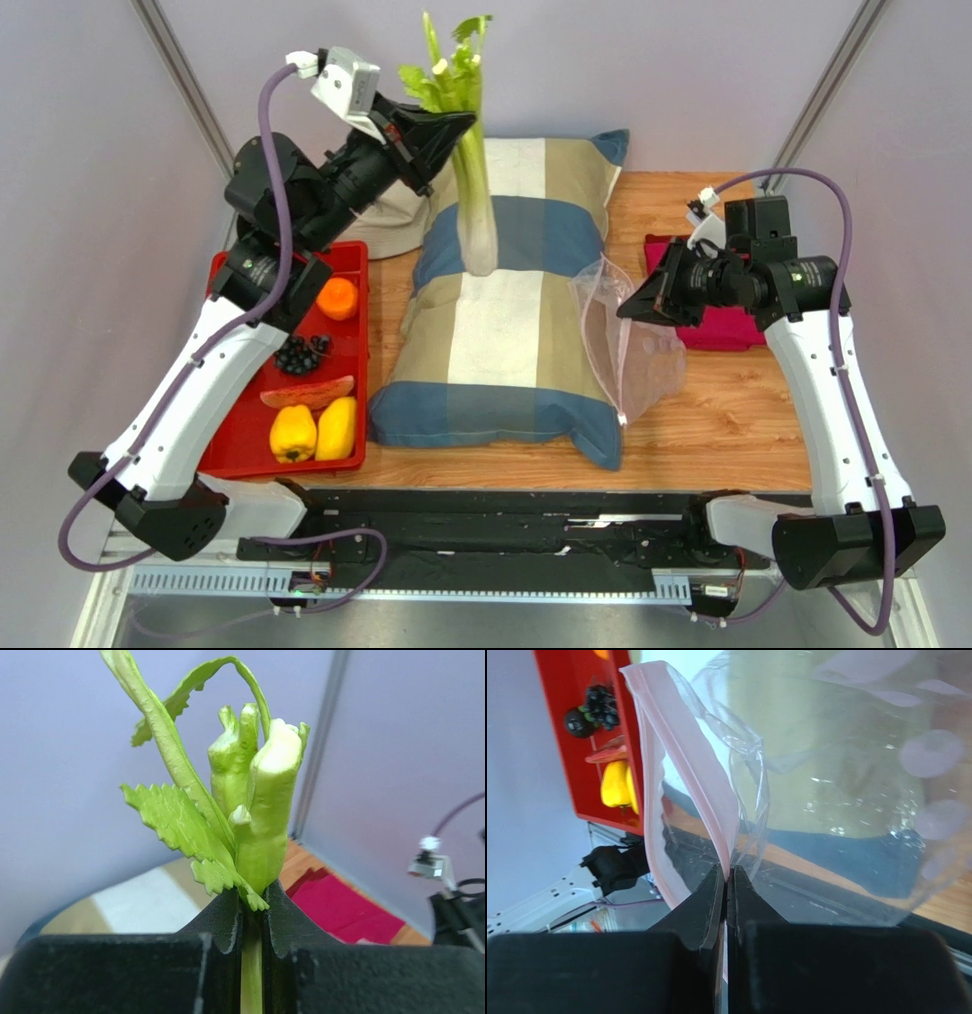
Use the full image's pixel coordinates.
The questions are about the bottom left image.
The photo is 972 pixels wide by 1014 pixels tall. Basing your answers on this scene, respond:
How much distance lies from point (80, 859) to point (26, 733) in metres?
0.249

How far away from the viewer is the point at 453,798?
688 millimetres

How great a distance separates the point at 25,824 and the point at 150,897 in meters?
0.235

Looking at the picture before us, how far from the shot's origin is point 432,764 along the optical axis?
27.42 inches

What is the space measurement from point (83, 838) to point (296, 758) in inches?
23.12

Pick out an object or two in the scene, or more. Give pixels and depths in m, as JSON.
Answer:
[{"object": "stalk", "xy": [263, 802], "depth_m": 0.100}]

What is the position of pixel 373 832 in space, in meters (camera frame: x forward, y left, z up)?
(0.856, -0.349, -0.001)

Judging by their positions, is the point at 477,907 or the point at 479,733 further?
the point at 479,733

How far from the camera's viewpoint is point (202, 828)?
10.6cm

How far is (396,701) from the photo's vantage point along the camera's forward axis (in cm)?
71.0

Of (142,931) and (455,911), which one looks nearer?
(455,911)

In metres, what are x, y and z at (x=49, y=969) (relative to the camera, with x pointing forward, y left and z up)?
(0.033, 0.019, -0.014)

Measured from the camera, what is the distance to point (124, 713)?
0.528 meters

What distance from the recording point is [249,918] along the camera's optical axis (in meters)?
0.091

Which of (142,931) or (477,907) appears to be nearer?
(477,907)

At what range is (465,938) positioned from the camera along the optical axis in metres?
0.354

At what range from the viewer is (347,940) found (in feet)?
2.377

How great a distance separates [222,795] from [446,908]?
37.4 centimetres
